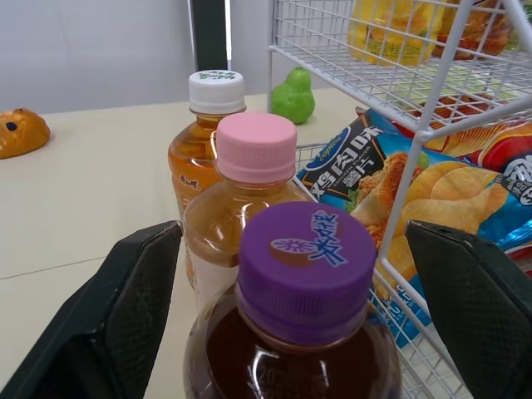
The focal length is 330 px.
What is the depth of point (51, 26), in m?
0.606
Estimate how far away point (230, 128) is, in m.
0.116
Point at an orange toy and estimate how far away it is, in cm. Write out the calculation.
Pixel: (25, 132)
Edge pixels: (16, 109), (27, 152)
Size in the image = sqrt((27 - 16)^2 + (152 - 109)^2) = 44 px
Physical size ≈ 6.0 cm
Depth = focal length * physical size / size in the image = 330 * 6.0 / 44 = 45.0 cm
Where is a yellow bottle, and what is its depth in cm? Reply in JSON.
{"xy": [214, 91], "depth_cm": 16.4}
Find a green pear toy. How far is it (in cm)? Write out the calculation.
Pixel: (293, 99)
Edge pixels: (271, 95), (312, 95)
Size in the image = 312 - 271 = 41 px
Physical size ≈ 6.5 cm
Depth = focal length * physical size / size in the image = 330 * 6.5 / 41 = 52.3 cm
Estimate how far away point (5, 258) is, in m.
0.273
